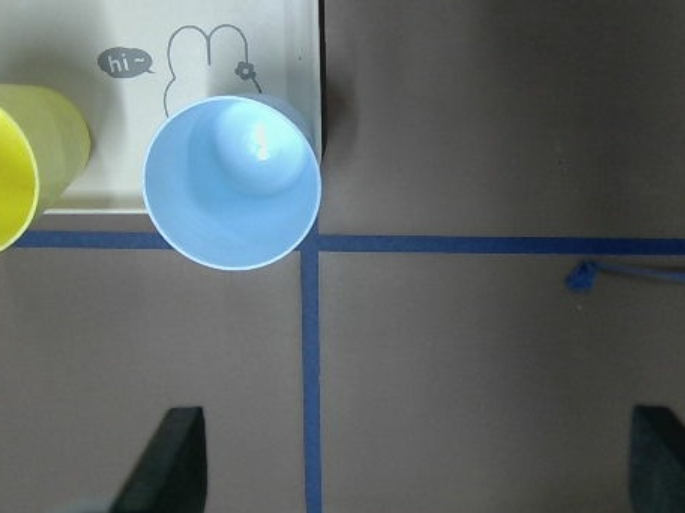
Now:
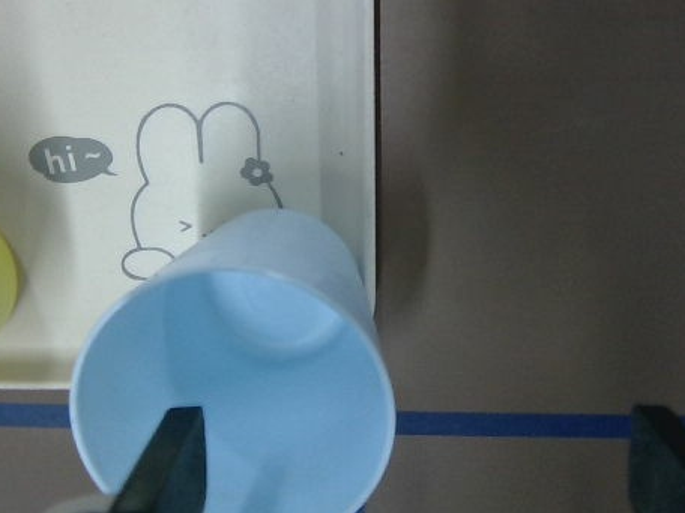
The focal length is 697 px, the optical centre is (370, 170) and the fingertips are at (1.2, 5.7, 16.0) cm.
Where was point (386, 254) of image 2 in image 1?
[329, 125]
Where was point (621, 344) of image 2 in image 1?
[485, 188]
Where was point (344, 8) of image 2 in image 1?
out of view
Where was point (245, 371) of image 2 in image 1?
[237, 198]
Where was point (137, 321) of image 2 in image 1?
[174, 142]
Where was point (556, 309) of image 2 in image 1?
[441, 166]
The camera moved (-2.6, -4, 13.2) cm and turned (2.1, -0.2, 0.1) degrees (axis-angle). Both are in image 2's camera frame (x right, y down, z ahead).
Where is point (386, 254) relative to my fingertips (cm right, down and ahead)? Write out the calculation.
In image 1: (329, 125)
Lens distortion: small
Without the rotation = (329, 125) rotated by (-2.1, 0.2, -0.1) degrees = (331, 151)
Parallax in y = 151 - 254 = -103 px
Pixels from centre = 151 - 170 = -19 px
Depth = (focal length * move down - pixels from centre * move ahead) / parallax = (697 * (-4) - (-19) * 13.2) / (-103) = (-2788 - (-250.8)) / (-103) = -2537.2 / (-103) = 24.6 cm
Right of the camera = (x - centre x) * depth / focal length = (386 - 370) * 24.6 / 697 = 0.6 cm
Down from the camera = (y - centre y) * depth / focal length = (254 - 170) * 24.6 / 697 = 3.0 cm
From the fingertips = (right, down, depth) - fingertips = (0.6, 3.0, 24.6) - (1.2, 5.7, 16.0) = (-0.6, -2.7, 8.6) cm
If I closed now, would that point be between the fingertips? no
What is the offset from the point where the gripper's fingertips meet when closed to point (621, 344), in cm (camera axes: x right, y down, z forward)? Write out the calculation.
In image 1: (485, 188)
Lens distortion: small
Without the rotation = (485, 188) rotated by (-2.1, 0.2, -0.1) degrees = (488, 213)
Parallax in x = 488 - 621 = -133 px
Pixels from centre = 488 - 370 = 118 px
Depth = (focal length * move right - pixels from centre * move ahead) / parallax = (697 * (-2.6) - 118 * 13.2) / (-133) = (-1812.2 - 1557.6) / (-133) = -3369.8 / (-133) = 25.3 cm
Right of the camera = (x - centre x) * depth / focal length = (621 - 370) * 25.3 / 697 = 9.1 cm
Down from the camera = (y - centre y) * depth / focal length = (344 - 170) * 25.3 / 697 = 6.3 cm
From the fingertips = (right, down, depth) - fingertips = (9.1, 6.3, 25.3) - (1.2, 5.7, 16.0) = (7.9, 0.6, 9.3) cm
If I closed now, would that point be between the fingertips? no
